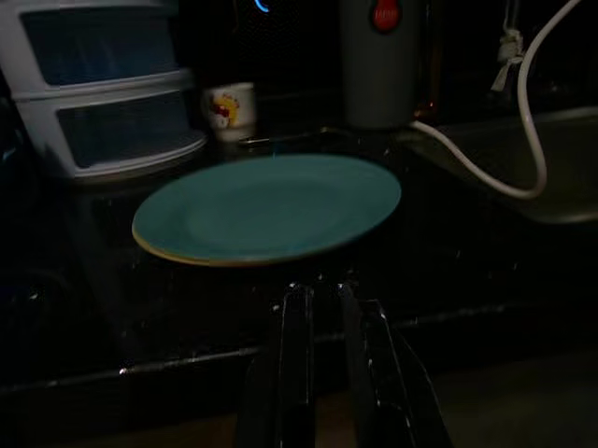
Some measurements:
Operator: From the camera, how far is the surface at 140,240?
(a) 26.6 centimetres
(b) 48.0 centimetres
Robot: a
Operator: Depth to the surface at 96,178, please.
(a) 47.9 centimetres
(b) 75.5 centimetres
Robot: a
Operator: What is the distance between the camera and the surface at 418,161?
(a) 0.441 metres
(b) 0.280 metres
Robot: a
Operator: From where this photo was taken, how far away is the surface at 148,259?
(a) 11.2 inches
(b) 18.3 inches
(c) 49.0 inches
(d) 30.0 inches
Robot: a
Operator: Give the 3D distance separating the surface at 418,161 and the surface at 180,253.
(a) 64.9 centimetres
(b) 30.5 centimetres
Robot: b
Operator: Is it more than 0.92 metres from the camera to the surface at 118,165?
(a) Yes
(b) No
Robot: b
